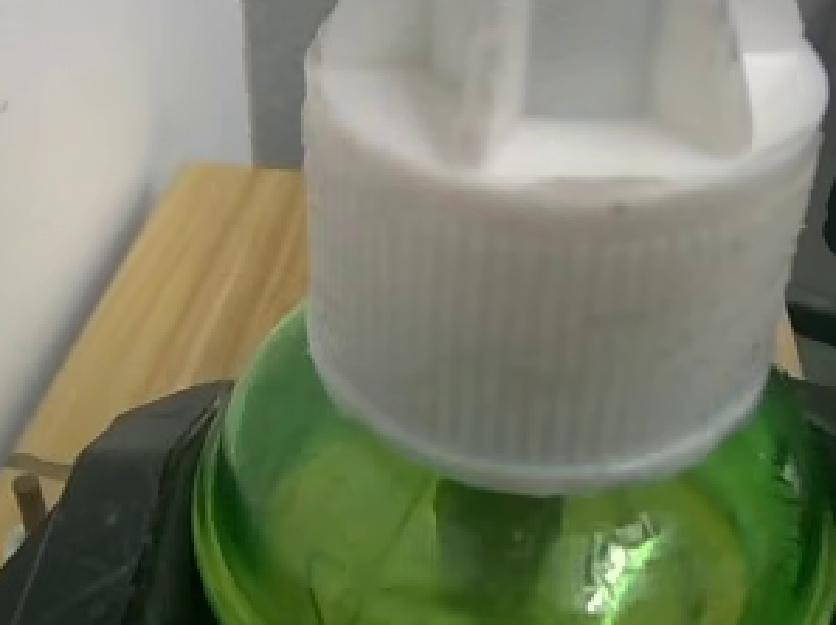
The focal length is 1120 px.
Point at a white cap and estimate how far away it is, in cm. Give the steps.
Pixel: (570, 85)
Opposite edges: (311, 68), (820, 68)
Span in the image = 820 - 311 = 509 px
Actual span ~ 2.7 cm
Distance from the camera = focal length * actual span / span in the image = 1120 * 2.7 / 509 = 5.9 cm
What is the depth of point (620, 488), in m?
0.061
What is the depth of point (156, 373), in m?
0.434
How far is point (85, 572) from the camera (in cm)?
6.5
